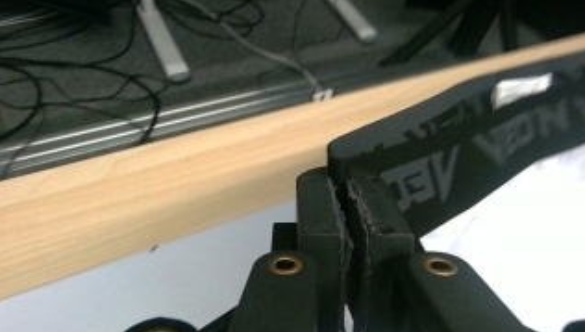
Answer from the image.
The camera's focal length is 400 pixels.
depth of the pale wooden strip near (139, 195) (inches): 11.5
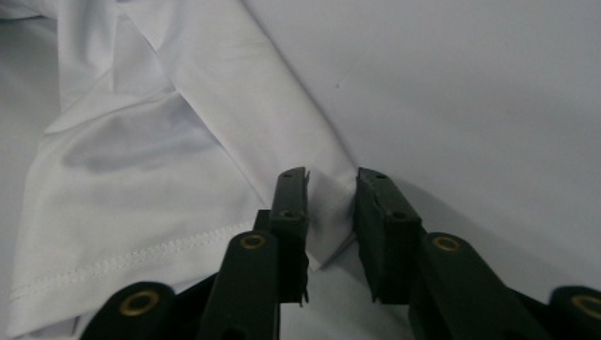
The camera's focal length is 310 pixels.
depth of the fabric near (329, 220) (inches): 3.6
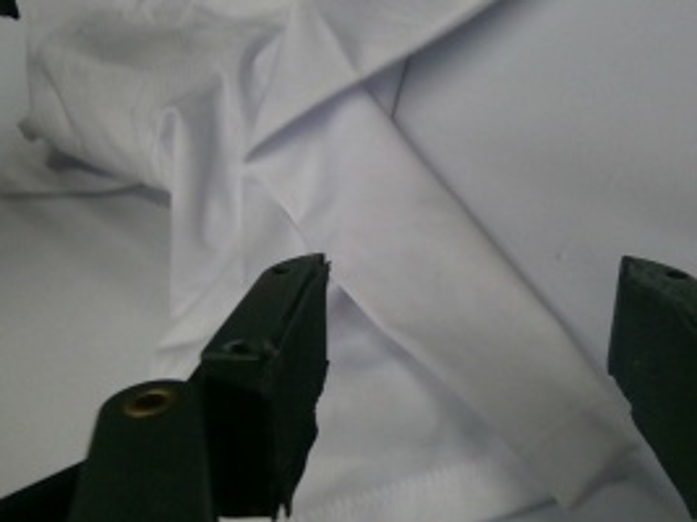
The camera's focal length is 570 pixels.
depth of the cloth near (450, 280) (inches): 6.8
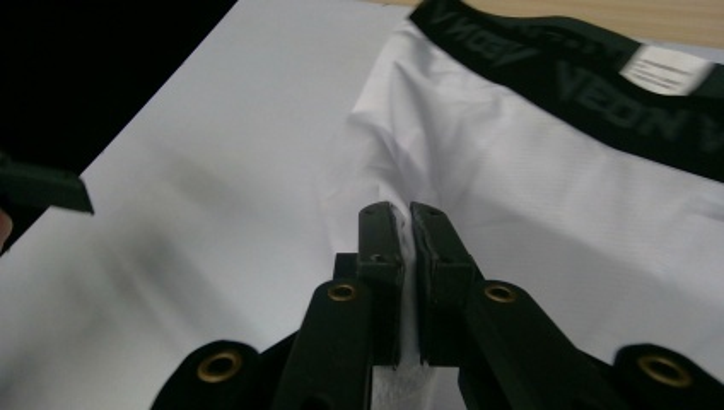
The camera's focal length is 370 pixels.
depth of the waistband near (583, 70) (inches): 8.2
